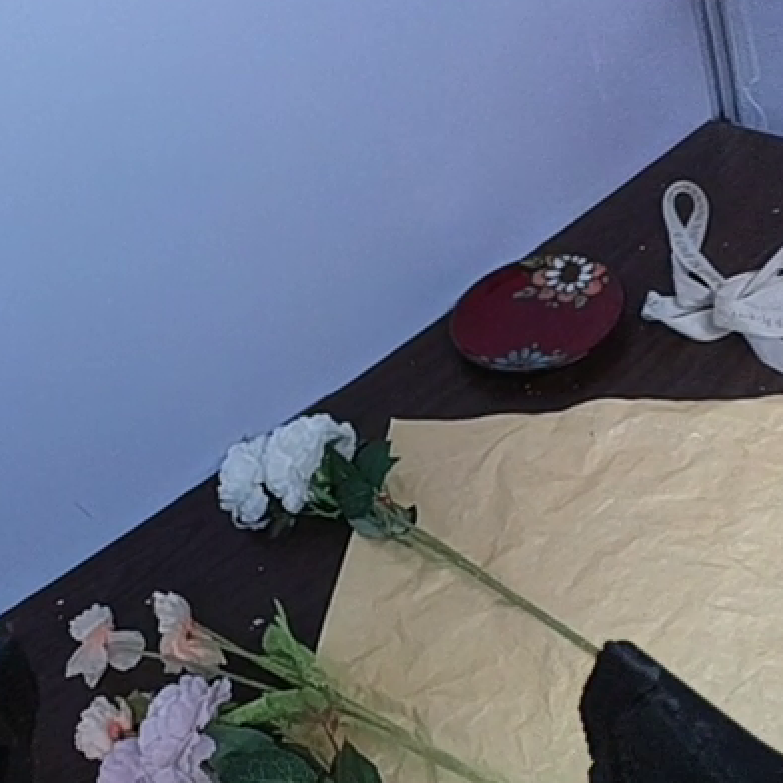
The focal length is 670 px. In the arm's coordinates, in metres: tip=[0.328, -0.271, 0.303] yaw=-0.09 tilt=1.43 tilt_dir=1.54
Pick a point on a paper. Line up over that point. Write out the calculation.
Paper: at (740, 540)
Where the gripper would land: below the image
Error right in the image ≈ 0.162 m
Error up in the image ≈ 0.166 m
Image right, in the arm's axes = (cos(yaw), sin(yaw)) = (cos(-0.09), sin(-0.09)) = (0.996, -0.090)
Image up, in the arm's axes = (-sin(yaw), cos(yaw)) = (0.090, 0.996)
Move = error right · image right + error up · image up = 0.162 · (0.996, -0.090) + 0.166 · (0.090, 0.996) = (0.176, 0.151) m
Target = tip + move = (0.328, -0.271) + (0.176, 0.151) = (0.504, -0.120) m
Length of the move = √(0.176² + 0.151²) = 0.232 m
Lined up before the move (within 0.02 m)? 0.232 ≥ 0.02, so no
